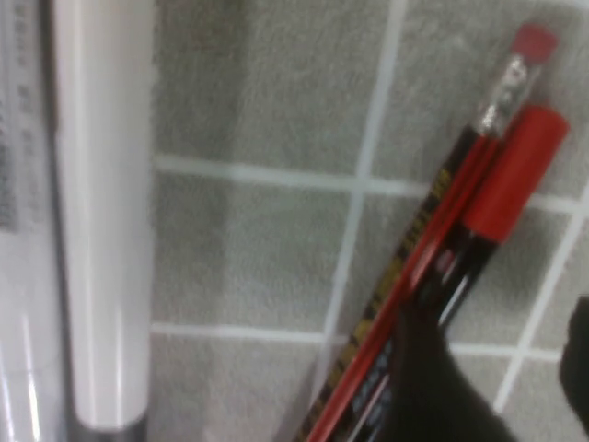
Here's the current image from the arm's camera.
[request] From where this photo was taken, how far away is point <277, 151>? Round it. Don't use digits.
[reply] four inches
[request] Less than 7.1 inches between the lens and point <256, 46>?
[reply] yep
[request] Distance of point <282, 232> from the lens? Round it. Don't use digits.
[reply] five inches
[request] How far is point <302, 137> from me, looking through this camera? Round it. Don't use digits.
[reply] four inches
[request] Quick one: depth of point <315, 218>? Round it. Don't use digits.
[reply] five inches
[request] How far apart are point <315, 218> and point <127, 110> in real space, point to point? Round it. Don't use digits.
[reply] two inches
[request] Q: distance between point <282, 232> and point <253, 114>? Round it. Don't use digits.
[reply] one inch
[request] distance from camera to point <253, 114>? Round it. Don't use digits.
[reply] four inches
